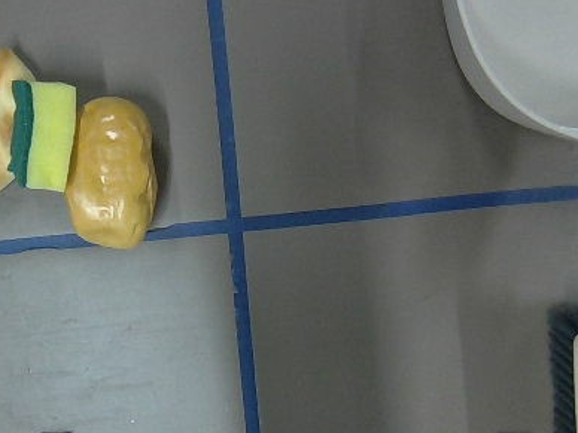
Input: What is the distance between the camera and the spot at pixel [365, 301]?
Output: About 476 millimeters from the camera.
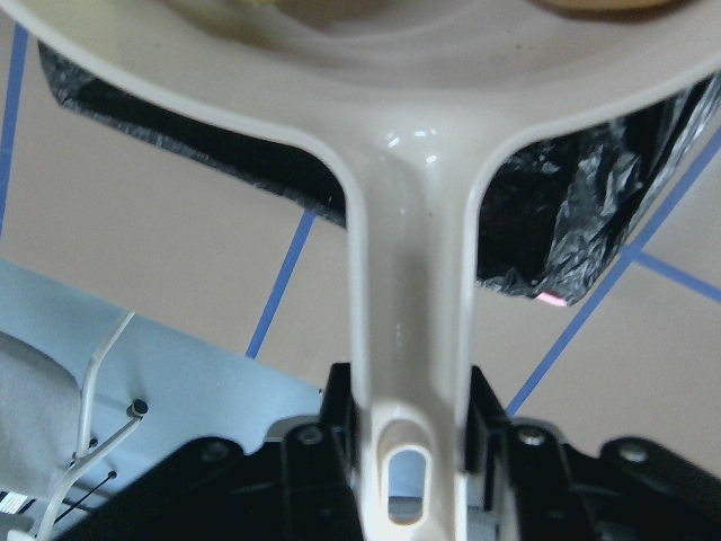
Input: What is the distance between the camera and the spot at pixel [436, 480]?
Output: About 130 millimeters from the camera.
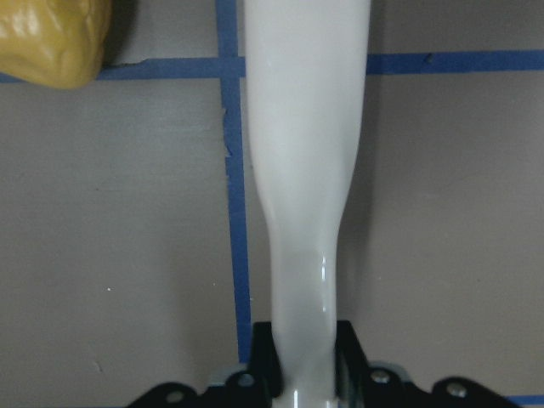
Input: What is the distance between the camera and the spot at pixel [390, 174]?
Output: About 220 millimeters from the camera.
